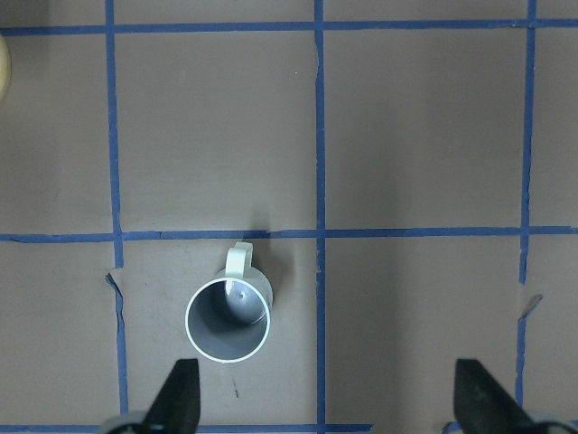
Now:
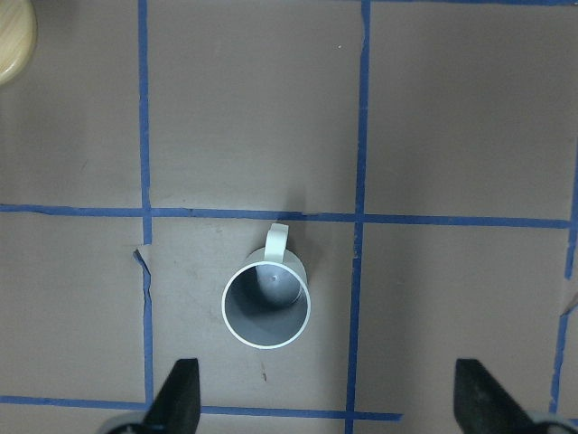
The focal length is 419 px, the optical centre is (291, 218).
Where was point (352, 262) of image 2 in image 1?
[316, 276]
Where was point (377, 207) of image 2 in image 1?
[337, 222]
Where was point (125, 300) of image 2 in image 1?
[99, 323]
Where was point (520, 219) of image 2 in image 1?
[473, 228]
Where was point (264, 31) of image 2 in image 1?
[223, 62]
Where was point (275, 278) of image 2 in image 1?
[243, 295]
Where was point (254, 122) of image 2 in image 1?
[217, 147]
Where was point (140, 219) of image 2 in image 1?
[111, 243]
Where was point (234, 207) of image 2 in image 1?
[201, 228]
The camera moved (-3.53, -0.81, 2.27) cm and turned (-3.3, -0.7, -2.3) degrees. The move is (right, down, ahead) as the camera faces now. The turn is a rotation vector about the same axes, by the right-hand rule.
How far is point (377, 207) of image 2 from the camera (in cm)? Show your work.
Match in image 1: (337, 222)
Lens distortion: small
With the camera's turn undone = (337, 222) rotated by (3.3, 0.7, 2.3) degrees = (343, 200)
Disparity in x = 343 - 377 = -34 px
Pixels from centre = 343 - 291 = 52 px
Depth = (focal length * move right - pixels from centre * move ahead) / disparity = (419 * (-3.53) - 52 * 2.27) / (-34) = (-1479.07 - 118.04) / (-34) = -1597.11 / (-34) = 47.0 cm
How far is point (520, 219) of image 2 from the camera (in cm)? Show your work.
Match in image 1: (473, 228)
Lens distortion: small
With the camera's turn undone = (473, 228) rotated by (3.3, 0.7, 2.3) degrees = (479, 211)
Disparity in x = 479 - 520 = -41 px
Pixels from centre = 479 - 291 = 188 px
Depth = (focal length * move right - pixels from centre * move ahead) / disparity = (419 * (-3.53) - 188 * 2.27) / (-41) = (-1479.07 - 426.76) / (-41) = -1905.83 / (-41) = 46.5 cm
